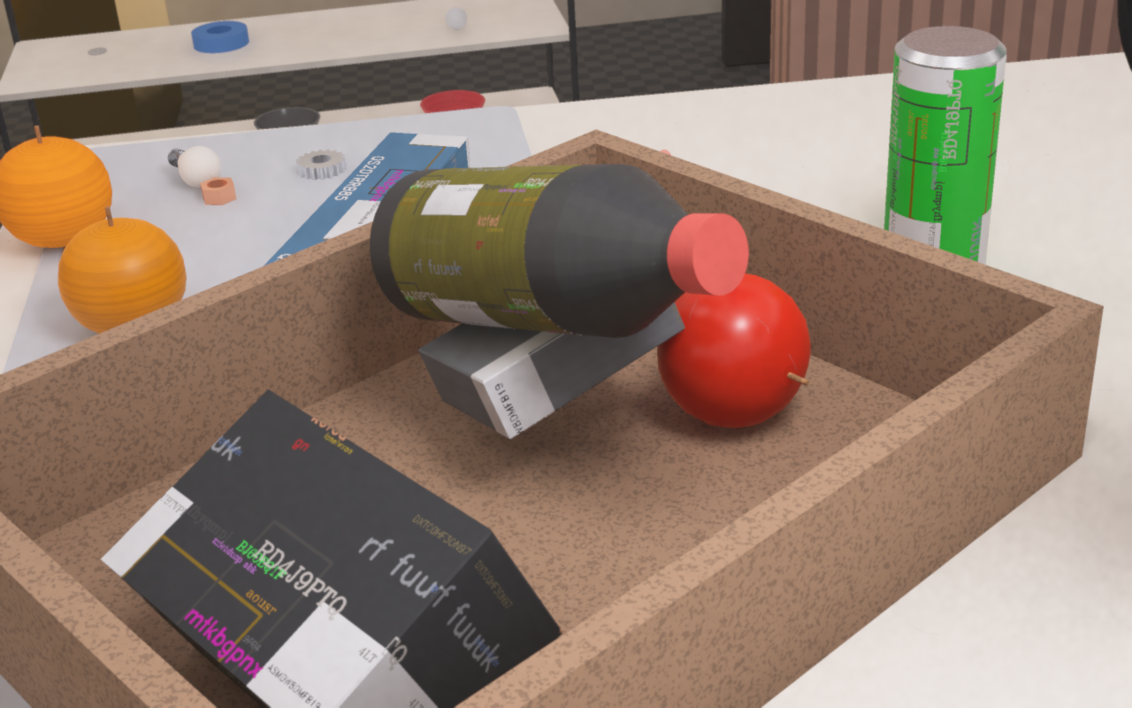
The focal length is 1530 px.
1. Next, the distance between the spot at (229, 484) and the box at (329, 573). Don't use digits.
Seven centimetres
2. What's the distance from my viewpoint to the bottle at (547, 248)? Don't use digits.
Fifty-eight centimetres
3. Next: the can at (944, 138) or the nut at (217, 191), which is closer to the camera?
The can
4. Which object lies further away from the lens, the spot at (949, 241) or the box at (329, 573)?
The spot at (949, 241)
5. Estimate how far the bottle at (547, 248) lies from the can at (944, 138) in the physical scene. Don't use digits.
Twenty-six centimetres
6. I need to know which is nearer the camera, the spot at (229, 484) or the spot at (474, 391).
The spot at (229, 484)
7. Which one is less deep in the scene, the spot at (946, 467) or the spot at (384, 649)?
The spot at (384, 649)
